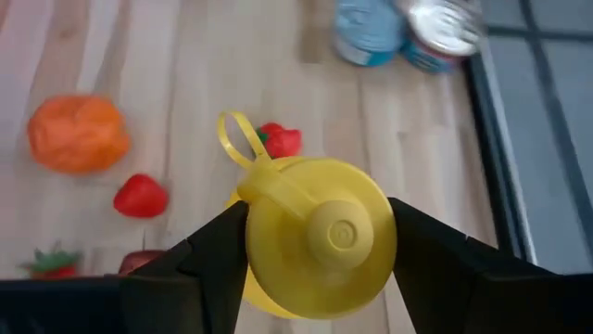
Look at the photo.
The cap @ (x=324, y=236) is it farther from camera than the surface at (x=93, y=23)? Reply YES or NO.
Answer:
NO
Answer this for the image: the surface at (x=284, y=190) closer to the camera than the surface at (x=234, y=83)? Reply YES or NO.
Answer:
YES
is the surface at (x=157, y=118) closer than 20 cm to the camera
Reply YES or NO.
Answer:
NO
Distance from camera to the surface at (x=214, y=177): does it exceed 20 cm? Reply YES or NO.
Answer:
YES
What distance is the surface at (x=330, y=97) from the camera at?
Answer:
34.8 cm
